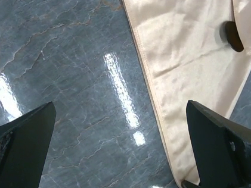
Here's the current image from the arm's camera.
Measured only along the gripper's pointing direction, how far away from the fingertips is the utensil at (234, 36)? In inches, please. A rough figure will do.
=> 8 inches
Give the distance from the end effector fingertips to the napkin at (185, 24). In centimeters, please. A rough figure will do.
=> 24 centimeters
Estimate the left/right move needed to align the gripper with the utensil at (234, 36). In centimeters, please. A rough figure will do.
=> 18 centimeters to the right
